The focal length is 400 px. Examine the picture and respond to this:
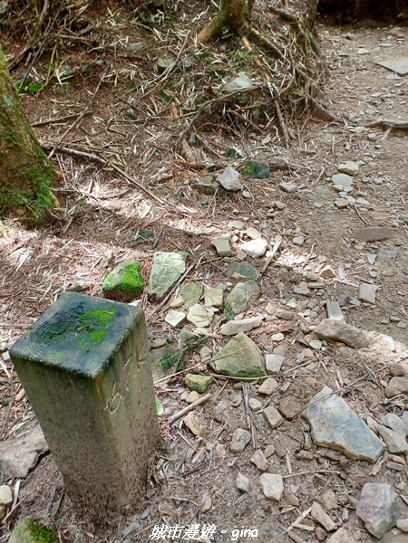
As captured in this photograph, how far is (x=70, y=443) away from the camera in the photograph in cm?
130

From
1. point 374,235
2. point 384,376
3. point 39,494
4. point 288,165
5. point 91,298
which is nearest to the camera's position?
point 91,298

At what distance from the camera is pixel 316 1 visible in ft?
17.9

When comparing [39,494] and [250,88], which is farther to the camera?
[250,88]

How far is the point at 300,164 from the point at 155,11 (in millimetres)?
2386

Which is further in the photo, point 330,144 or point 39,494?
point 330,144

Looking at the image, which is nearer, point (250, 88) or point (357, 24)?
point (250, 88)

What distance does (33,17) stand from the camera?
400 centimetres

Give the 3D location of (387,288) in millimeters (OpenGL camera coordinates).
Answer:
(1085, -99, -2393)

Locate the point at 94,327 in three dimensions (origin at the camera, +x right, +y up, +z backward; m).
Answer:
(-0.32, -0.16, -1.19)

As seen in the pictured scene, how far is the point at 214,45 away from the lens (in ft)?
13.6

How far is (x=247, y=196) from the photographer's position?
122 inches

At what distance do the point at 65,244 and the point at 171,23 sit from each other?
9.67ft

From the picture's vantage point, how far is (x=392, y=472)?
62.4 inches

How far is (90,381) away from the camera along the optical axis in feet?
3.52

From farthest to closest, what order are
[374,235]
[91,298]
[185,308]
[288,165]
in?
[288,165], [374,235], [185,308], [91,298]

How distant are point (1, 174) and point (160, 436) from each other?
2.07 metres

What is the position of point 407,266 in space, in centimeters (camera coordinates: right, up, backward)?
(128, 3, -254)

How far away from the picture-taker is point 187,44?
4.07 meters

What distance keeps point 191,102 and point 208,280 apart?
2.07 meters

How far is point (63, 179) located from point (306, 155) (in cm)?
210

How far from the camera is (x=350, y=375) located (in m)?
1.93

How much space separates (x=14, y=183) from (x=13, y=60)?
1969mm
